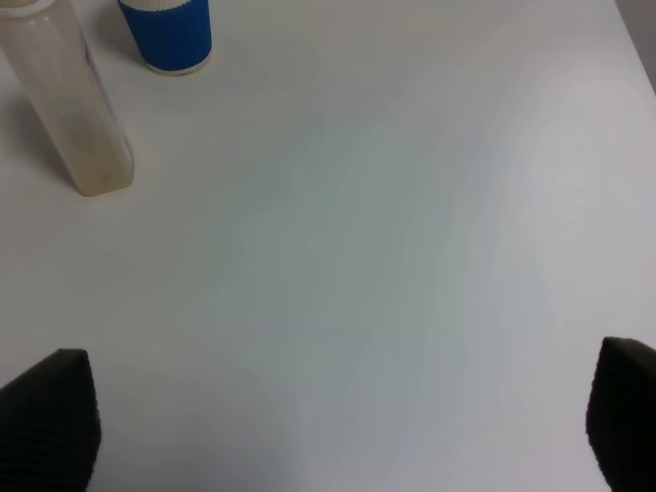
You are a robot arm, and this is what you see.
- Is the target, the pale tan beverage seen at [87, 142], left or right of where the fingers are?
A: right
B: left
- B
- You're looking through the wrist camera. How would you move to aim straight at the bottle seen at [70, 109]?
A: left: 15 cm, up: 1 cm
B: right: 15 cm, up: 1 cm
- A
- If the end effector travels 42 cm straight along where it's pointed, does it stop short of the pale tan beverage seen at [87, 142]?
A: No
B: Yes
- A
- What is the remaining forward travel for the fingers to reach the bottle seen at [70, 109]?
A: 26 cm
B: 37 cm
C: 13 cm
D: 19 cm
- A
